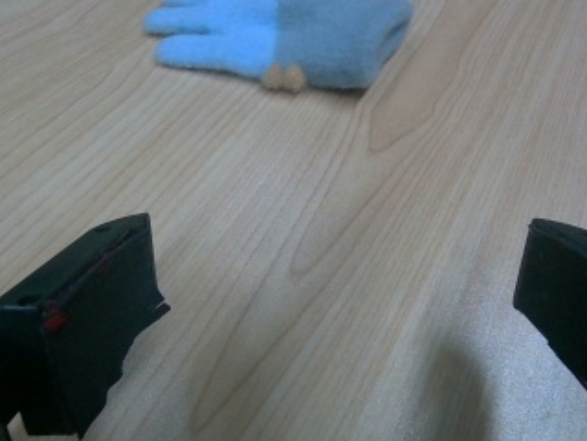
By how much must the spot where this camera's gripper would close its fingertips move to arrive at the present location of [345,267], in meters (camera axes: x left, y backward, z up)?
(-0.005, -0.010, -0.007)

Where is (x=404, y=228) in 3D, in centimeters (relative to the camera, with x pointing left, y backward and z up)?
(-3.7, -13.1, -0.3)

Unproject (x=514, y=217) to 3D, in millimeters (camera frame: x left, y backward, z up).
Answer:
(-74, -131, 1)

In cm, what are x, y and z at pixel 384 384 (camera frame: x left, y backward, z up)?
(-2.4, -10.4, -4.3)

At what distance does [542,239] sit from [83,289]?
89 millimetres

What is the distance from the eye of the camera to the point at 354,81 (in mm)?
163

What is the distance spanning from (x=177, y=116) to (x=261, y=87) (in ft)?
0.13

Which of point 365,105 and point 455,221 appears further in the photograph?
point 365,105

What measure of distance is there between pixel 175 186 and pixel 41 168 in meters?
0.06

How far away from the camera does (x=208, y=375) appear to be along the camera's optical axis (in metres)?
0.11

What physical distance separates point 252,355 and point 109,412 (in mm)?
39

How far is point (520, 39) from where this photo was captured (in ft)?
0.61

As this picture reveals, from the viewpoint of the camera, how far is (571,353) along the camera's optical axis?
0.247 feet

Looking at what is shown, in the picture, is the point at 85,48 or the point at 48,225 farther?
the point at 85,48

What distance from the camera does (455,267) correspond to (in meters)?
0.12

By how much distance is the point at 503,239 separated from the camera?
0.416 feet

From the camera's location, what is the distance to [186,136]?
0.526 feet

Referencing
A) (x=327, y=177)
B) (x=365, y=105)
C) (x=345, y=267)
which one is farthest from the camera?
(x=365, y=105)

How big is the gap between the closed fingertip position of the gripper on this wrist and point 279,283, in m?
0.02

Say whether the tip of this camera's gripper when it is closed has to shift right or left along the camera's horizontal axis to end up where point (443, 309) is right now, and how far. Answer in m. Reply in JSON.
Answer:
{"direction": "right", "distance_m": 0.032}

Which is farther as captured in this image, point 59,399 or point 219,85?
point 219,85

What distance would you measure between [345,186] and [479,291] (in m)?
0.06

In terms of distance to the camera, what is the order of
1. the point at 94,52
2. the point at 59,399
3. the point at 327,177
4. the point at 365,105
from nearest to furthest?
the point at 59,399 → the point at 327,177 → the point at 365,105 → the point at 94,52

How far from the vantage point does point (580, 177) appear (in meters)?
0.14

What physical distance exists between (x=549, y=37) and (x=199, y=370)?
0.690 feet

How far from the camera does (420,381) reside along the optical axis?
104 millimetres

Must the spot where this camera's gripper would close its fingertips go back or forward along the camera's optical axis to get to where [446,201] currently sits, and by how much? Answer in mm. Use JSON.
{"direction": "forward", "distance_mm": 23}
